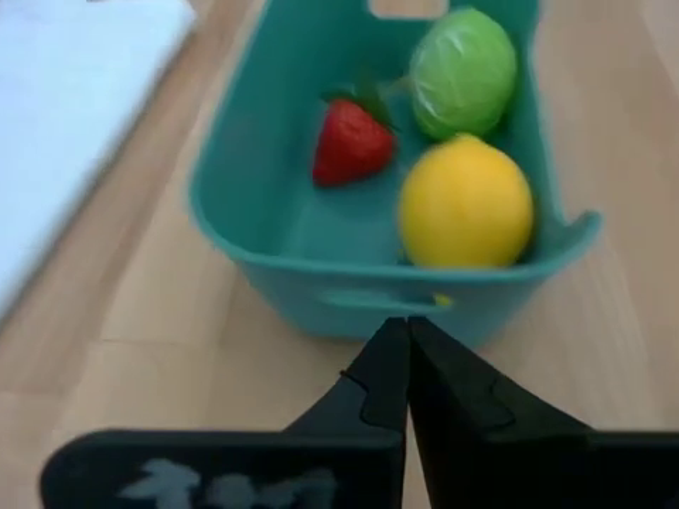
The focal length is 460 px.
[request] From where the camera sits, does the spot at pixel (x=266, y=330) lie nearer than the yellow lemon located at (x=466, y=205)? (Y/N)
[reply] N.
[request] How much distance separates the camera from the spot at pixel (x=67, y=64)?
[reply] 0.266 m.
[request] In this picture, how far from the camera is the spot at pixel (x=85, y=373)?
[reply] 0.175 m.
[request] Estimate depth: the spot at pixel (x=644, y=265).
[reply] 0.174 m.
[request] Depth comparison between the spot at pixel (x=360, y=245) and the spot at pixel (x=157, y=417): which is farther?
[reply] The spot at pixel (x=360, y=245).
